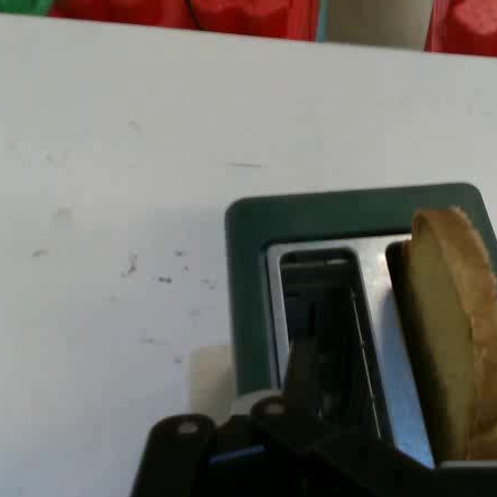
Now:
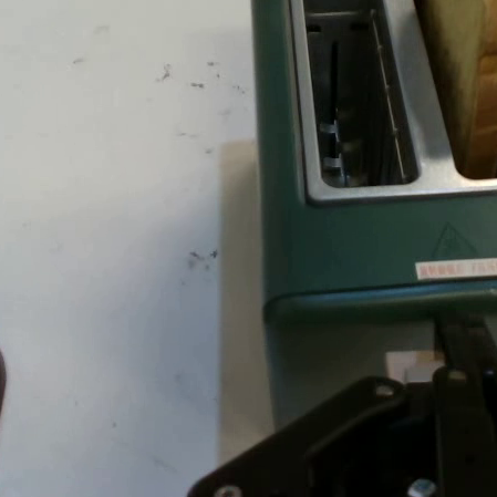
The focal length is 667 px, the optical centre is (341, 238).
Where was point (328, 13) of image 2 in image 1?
[306, 284]
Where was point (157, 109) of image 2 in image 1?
[123, 310]
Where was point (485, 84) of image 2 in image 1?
[477, 443]
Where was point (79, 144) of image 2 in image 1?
[39, 357]
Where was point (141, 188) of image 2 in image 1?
[105, 411]
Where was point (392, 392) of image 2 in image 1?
out of view
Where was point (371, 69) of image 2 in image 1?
[351, 340]
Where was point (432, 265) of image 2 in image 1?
out of view
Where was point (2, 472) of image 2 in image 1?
out of view
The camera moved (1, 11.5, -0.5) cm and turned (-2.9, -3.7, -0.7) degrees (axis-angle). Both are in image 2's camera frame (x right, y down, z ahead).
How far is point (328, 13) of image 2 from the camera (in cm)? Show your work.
Match in image 1: (306, 284)
Lens distortion: small
Corrected for the turn = (306, 284) rotated by (2.9, 3.7, 0.7) degrees = (349, 250)
Shift in y = 250 - 13 = 237 px
Pixels from centre = 250 - 238 = 12 px
Depth = (focal length * move down - pixels from centre * move ahead) / shift = (667 * 11.5 - 12 * (-0.5)) / 237 = (7670.5 - (-6)) / 237 = 7676.5 / 237 = 32.4 cm
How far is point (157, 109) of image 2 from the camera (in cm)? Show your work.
Match in image 1: (123, 310)
Lens distortion: small
Corrected for the turn = (123, 310) rotated by (2.9, 3.7, 0.7) degrees = (170, 273)
Shift in y = 273 - 109 = 164 px
Pixels from centre = 273 - 238 = 35 px
Depth = (focal length * move down - pixels from centre * move ahead) / shift = (667 * 11.5 - 35 * (-0.5)) / 164 = (7670.5 - (-17.5)) / 164 = 7688 / 164 = 46.9 cm
